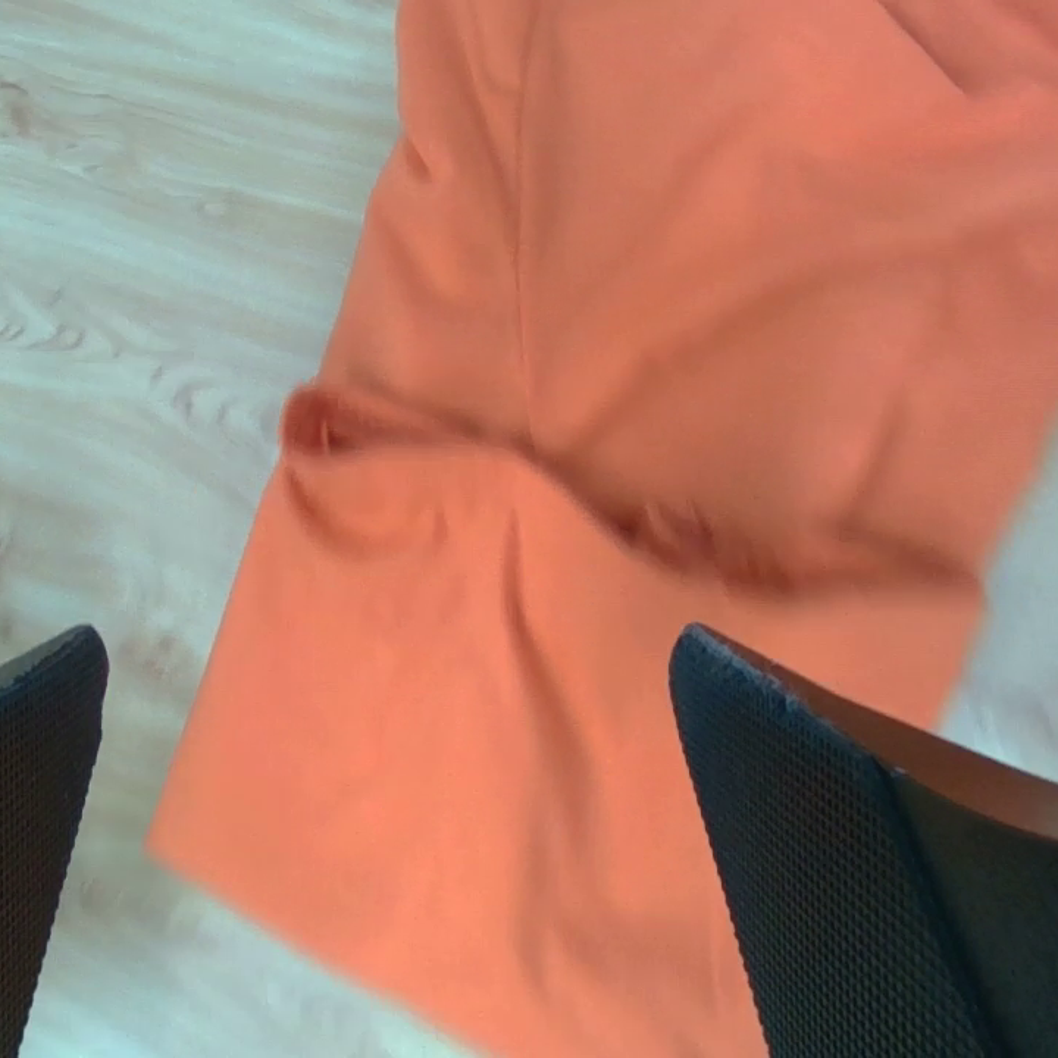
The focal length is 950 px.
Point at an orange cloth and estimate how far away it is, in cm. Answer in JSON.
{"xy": [764, 232], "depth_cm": 28.1}
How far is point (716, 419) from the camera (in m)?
0.289
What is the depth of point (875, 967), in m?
0.088
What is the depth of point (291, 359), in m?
0.339
